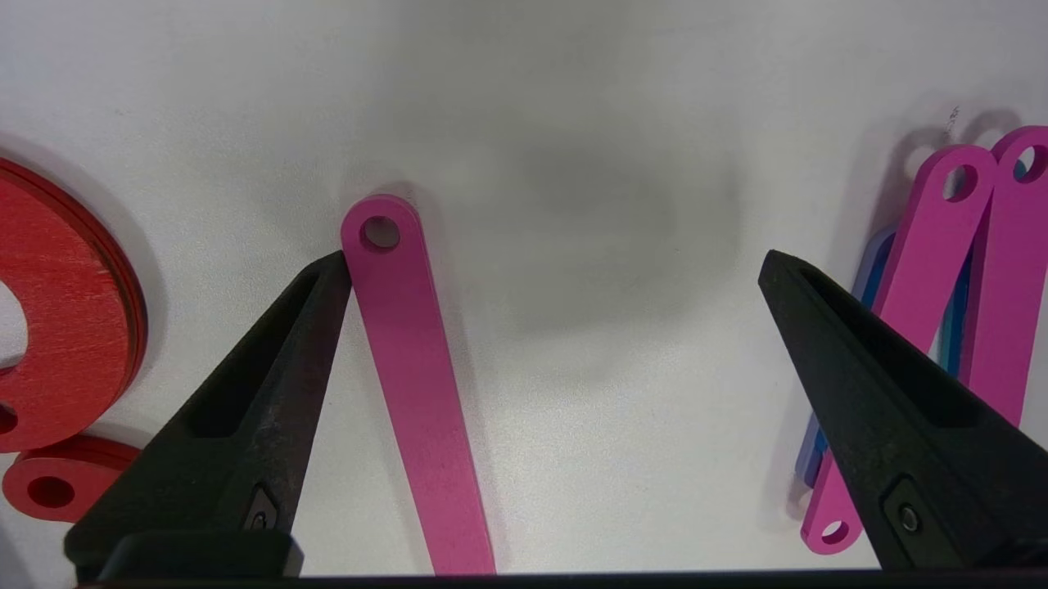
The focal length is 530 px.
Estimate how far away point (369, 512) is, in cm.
15.3
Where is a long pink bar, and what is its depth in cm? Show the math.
Location: (390, 275)
Edges: (385, 395), (455, 380)
Size in pixels = √((455 − 385)² + (395 − 380)²) = 72 px
True size ≈ 1.8 cm
Depth = focal length × true size / size in pixels = 530 × 1.8 / 72 = 13.2 cm
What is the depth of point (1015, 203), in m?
0.14
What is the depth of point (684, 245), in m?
0.14
